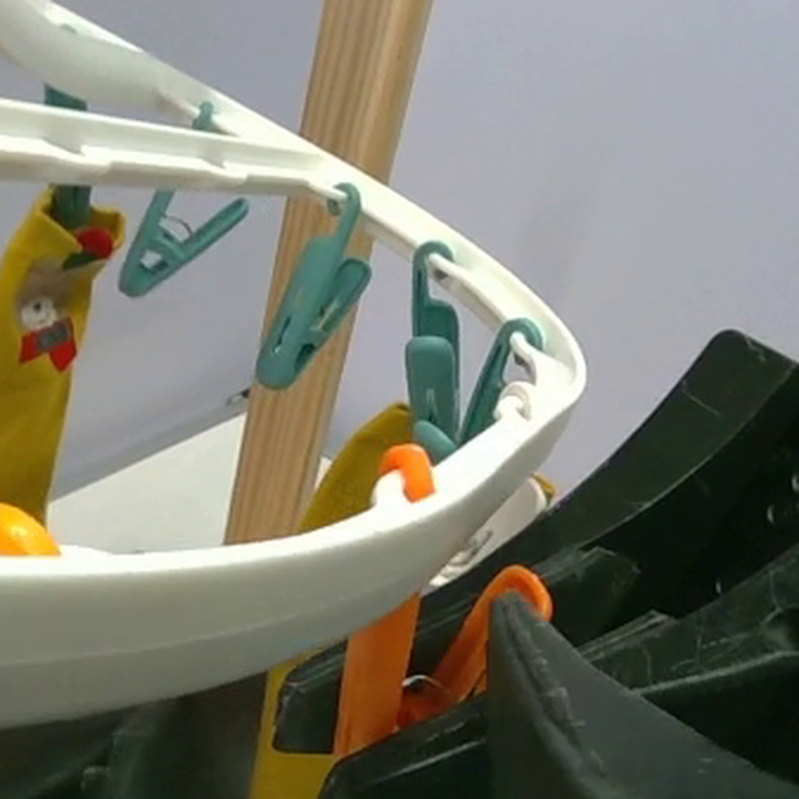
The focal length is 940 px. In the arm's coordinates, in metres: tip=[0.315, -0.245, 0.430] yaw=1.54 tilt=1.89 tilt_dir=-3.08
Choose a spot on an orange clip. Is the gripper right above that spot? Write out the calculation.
Orange clip: pixel (375, 665)
Going straight down, the gripper lands at: (347, 684)
Error right in the picture ≈ 0.002 m
Error up in the picture ≈ -0.005 m (measured parallel to the ground, though from here the point appears above the landing spot)
Picture right, in the arm's axes = (cos(yaw), sin(yaw)) = (cos(1.54), sin(1.54)) = (0.031, 1.000)
Picture up, in the arm's axes = (-sin(yaw), cos(yaw)) = (-1.000, 0.031)
Move = error right * picture right + error up * picture up = 0.002 * (0.031, 1.000) + (-0.005) * (-1.000, 0.031) = (0.005, 0.002) m
Goal = tip + move = (0.315, -0.245) + (0.005, 0.002) = (0.320, -0.243) m
Length of the move = sqrt(0.005^2 + 0.002^2) = 0.005 m
Lined up (within 0.02 m)? 0.005 < 0.02, so yes
